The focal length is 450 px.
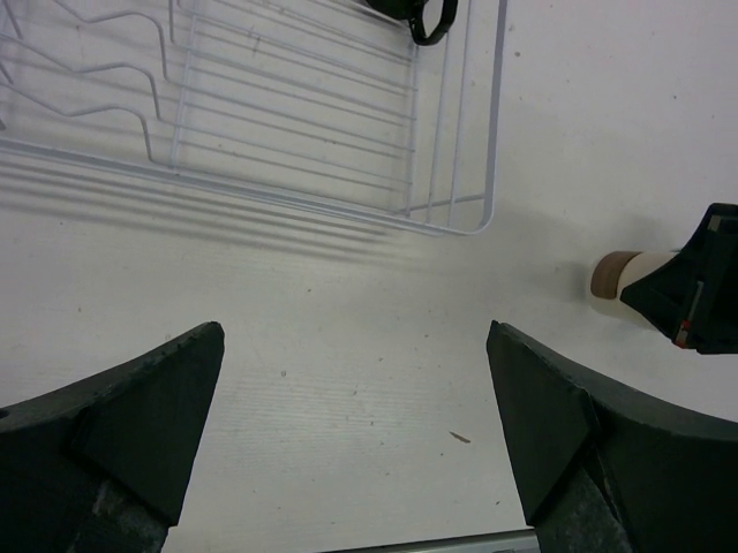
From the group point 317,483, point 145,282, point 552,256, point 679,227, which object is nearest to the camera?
point 145,282

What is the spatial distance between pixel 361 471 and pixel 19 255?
30.8cm

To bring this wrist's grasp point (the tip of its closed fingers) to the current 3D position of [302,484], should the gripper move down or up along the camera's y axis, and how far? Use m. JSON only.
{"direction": "down", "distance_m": 0.145}

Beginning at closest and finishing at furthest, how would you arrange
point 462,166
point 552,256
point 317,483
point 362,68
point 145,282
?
point 145,282
point 317,483
point 362,68
point 462,166
point 552,256

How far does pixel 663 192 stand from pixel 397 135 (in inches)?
14.24

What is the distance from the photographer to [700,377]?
557 mm

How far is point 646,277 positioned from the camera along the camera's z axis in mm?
360

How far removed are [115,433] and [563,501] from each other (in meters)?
0.091

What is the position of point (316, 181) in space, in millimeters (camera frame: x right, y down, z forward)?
(-51, -84, 385)

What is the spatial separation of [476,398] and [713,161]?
1.534 feet

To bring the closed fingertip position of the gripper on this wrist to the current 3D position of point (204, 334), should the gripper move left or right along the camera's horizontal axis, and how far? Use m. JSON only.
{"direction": "left", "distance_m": 0.044}

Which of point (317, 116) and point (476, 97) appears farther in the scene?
point (476, 97)

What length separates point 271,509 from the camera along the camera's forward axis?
0.360 m

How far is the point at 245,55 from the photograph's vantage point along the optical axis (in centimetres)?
36.6

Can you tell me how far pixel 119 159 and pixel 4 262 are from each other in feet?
0.338

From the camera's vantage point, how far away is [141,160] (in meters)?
0.335

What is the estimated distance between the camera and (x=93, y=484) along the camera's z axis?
0.277ft

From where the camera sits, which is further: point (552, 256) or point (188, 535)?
point (552, 256)

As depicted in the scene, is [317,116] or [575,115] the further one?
[575,115]

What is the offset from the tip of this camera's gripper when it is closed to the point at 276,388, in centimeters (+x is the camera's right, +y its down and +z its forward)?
(-7.3, 6.4, 21.8)

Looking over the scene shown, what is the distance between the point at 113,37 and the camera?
0.330 metres

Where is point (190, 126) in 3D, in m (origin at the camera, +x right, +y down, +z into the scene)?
(-0.145, -0.120, 0.348)

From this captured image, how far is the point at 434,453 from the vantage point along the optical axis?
1.367 feet

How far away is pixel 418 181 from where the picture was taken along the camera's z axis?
16.59 inches

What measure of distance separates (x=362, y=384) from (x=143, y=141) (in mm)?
262

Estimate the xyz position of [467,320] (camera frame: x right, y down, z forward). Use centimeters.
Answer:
(8.8, 3.9, 43.6)

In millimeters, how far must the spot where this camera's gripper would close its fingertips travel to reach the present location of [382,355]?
257
